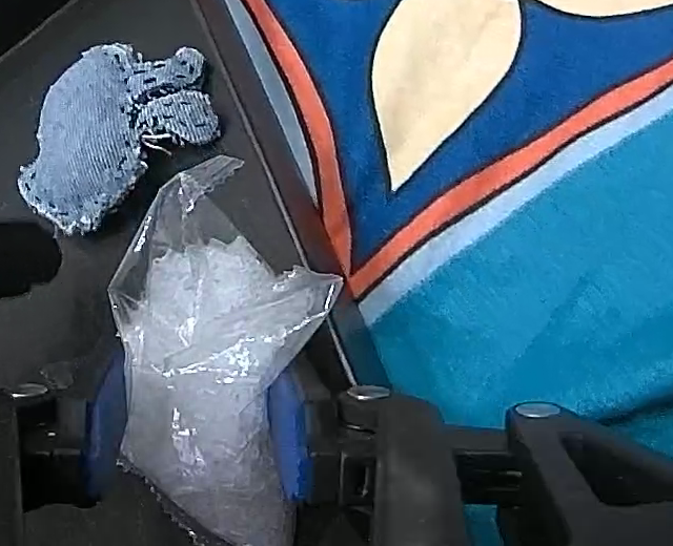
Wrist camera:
Input: Give me the range from the camera to the spot at (481,420). A rough figure will do. Use a full sentence.
Output: The camera is separated from the spot at (481,420) by 16cm.
Input: How far away does the spot at (84,192) sit from the point where this was shot? A rough figure will do. Use a full sentence.
Output: The depth of the spot at (84,192) is 22cm.
Input: please estimate depth for the spot at (171,104)
A rough figure will do. Use a full sentence.
Output: Relative to the camera, the spot at (171,104) sits at a depth of 21cm.
Input: What is the depth value of the spot at (325,72)? A rough figure will do. Use a full sentence.
Output: Relative to the camera, the spot at (325,72) sits at a depth of 21cm.
Input: Work out how far the spot at (180,227) is from the camera's viewpoint. A rough figure will do. Use a full sentence.
Output: Relative to the camera, the spot at (180,227) sits at a depth of 15cm.
Input: From the camera, how far is the spot at (144,377)? A rough figure will do. Use a full sentence.
Output: From the viewpoint of this photo, the spot at (144,377) is 13cm away.
Input: Is distance camera to the spot at (192,16) smaller than 48cm?
Output: Yes
